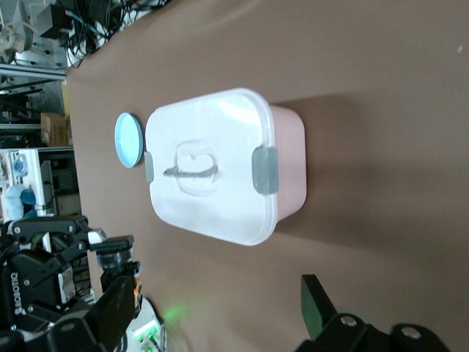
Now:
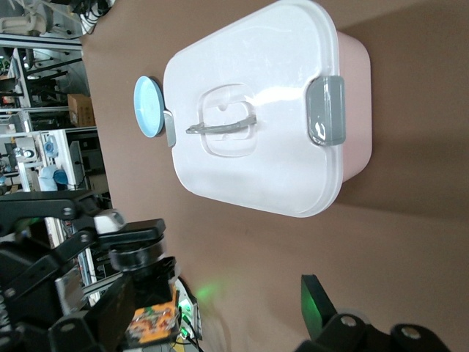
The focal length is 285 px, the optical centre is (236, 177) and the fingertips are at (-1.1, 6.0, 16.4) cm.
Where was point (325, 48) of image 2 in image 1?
[264, 128]
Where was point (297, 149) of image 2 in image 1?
[246, 194]
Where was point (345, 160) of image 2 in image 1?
[281, 203]
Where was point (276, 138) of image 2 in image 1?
[232, 185]
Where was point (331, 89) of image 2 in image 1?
[268, 156]
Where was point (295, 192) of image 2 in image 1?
[244, 226]
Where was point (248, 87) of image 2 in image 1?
[213, 145]
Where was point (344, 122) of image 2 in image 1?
[278, 178]
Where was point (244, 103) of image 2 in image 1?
[210, 155]
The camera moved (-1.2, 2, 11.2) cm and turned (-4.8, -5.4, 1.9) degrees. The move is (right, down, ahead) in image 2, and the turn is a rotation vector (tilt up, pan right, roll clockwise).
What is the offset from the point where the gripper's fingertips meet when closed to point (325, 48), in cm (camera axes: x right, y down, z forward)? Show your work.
In image 1: (264, 128)
Lens distortion: small
With the camera's turn undone = (264, 128) rotated by (4.8, 5.4, -1.9) degrees = (290, 101)
Disparity in y = 101 - 48 = 53 px
Pixels from centre = 101 - 177 = -76 px
Depth = (focal length × move down - pixels from centre × move ahead) / disparity = (285 × 2 - (-76) × 11.2) / 53 = (570 - (-851.2)) / 53 = 1421.2 / 53 = 26.8 cm
Right of the camera = (x - centre x) × depth / focal length = (325 - 236) × 26.8 / 285 = 8.4 cm
Down from the camera = (y - centre y) × depth / focal length = (48 - 177) × 26.8 / 285 = -12.1 cm
Offset = (right, down, depth) - fingertips = (8.4, -12.1, 26.8) - (-1.1, 6.0, 16.4) = (9.5, -18.1, 10.4) cm
Would closing now pinch that exact spot? no
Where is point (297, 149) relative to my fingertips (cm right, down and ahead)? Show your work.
In image 1: (246, 194)
Lens distortion: small
With the camera's turn undone = (246, 194) rotated by (4.8, 5.4, -1.9) degrees = (273, 169)
Disparity in x = 273 - 297 = -24 px
Pixels from centre = 273 - 236 = 37 px
Depth = (focal length × move right - pixels from centre × move ahead) / disparity = (285 × (-1.2) - 37 × 11.2) / (-24) = (-342 - 414.4) / (-24) = -756.4 / (-24) = 31.5 cm
Right of the camera = (x - centre x) × depth / focal length = (297 - 236) × 31.5 / 285 = 6.7 cm
Down from the camera = (y - centre y) × depth / focal length = (149 - 177) × 31.5 / 285 = -3.1 cm
Offset = (right, down, depth) - fingertips = (6.7, -3.1, 31.5) - (-1.1, 6.0, 16.4) = (7.8, -9.1, 15.1) cm
Would closing now pinch that exact spot? no
